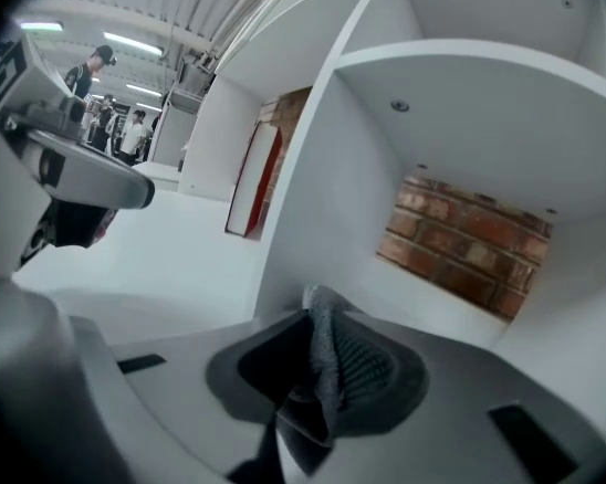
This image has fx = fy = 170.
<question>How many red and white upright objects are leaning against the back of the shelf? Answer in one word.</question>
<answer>One</answer>
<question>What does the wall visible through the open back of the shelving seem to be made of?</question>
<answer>It seems to be made of reddish-brown bricks.</answer>
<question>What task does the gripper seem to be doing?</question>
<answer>Wiping a shelf with a cloth, or placing the cloth there</answer>
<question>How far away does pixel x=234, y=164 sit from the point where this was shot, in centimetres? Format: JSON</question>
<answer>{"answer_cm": 69.3}</answer>
